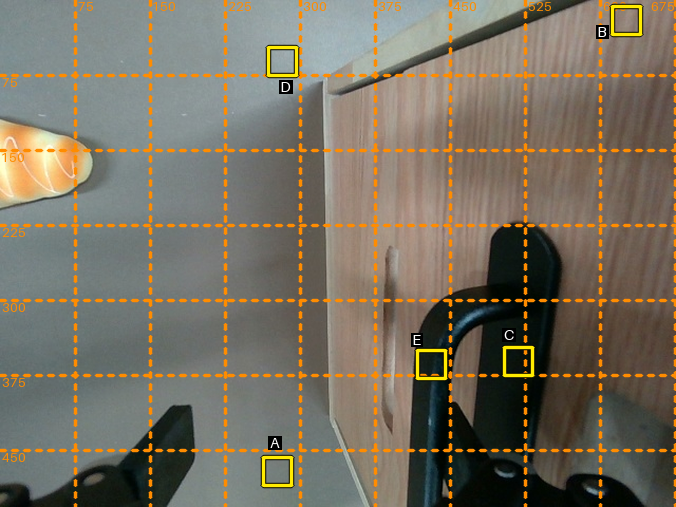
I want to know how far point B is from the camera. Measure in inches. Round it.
about 4 inches
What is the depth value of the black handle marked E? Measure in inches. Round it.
about 5 inches
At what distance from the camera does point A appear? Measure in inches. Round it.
about 17 inches
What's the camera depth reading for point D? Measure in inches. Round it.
about 13 inches
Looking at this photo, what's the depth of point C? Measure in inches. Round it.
about 5 inches
